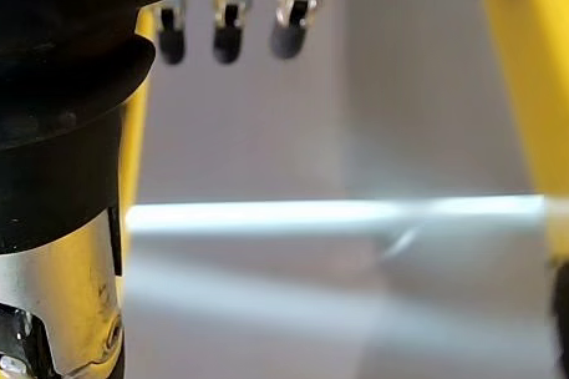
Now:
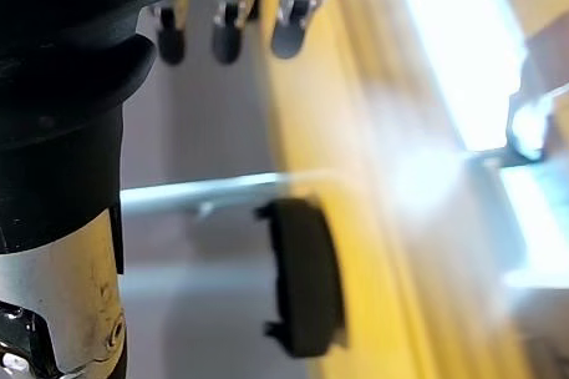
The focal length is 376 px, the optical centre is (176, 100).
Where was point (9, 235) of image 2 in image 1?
on the gripper
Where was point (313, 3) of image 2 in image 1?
on the gripper
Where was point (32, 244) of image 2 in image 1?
on the gripper
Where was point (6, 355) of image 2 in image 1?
on the gripper
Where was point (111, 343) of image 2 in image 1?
on the gripper
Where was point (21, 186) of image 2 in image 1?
on the gripper
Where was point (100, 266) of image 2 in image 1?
on the gripper
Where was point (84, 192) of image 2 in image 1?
on the gripper
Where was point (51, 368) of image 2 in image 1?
on the gripper
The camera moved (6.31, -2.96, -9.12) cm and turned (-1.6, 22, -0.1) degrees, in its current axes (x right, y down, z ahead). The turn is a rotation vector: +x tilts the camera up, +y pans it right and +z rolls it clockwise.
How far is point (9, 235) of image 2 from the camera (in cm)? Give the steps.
Same point in image 1: it moves with the camera, so can't triangulate
Estimated depth ~ 7.6 cm
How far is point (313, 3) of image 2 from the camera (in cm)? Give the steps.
Same point in image 1: it moves with the camera, so can't triangulate
Estimated depth ~ 15.2 cm
